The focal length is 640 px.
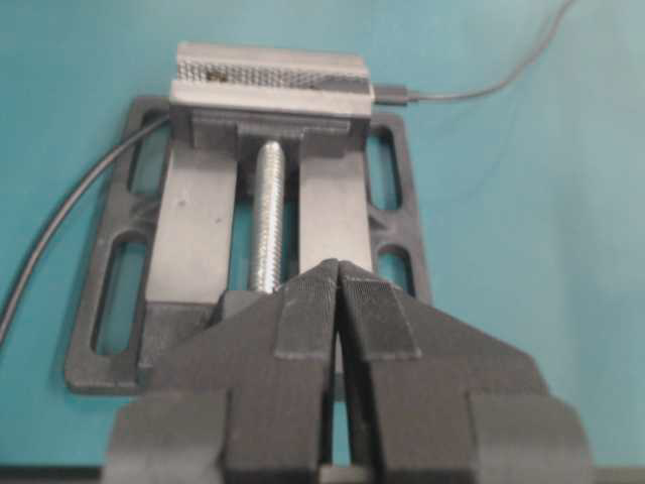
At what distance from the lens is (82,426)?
267 mm

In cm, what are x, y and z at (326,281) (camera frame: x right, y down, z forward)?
(0.3, 0.8, 12.4)

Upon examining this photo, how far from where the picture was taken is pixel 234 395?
8.1 centimetres

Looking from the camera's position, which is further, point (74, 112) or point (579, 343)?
point (74, 112)

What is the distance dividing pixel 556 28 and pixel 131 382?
43.0cm

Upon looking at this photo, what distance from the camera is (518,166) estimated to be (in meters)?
0.402

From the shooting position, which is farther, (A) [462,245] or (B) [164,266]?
(A) [462,245]

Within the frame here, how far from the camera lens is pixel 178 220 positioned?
11.97 inches

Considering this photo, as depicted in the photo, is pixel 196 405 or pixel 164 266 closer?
pixel 196 405

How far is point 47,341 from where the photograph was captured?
0.948ft

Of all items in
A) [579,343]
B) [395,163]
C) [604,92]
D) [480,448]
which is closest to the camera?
[480,448]

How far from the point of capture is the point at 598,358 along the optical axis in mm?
319

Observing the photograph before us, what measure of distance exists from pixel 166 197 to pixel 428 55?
247mm

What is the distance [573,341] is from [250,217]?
17.8 centimetres

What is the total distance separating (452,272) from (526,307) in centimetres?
4.2

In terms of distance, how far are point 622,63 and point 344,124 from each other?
0.937ft

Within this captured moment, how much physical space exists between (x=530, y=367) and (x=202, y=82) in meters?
0.277

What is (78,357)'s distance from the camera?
0.274 metres

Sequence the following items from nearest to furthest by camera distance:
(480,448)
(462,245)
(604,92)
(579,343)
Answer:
(480,448) → (579,343) → (462,245) → (604,92)

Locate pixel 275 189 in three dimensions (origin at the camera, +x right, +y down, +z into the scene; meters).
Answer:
(-0.017, -0.024, 0.309)

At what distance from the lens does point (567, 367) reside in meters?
0.314

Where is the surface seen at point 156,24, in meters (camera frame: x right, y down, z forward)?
(-0.110, -0.152, 0.455)

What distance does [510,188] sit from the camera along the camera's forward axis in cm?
38.9
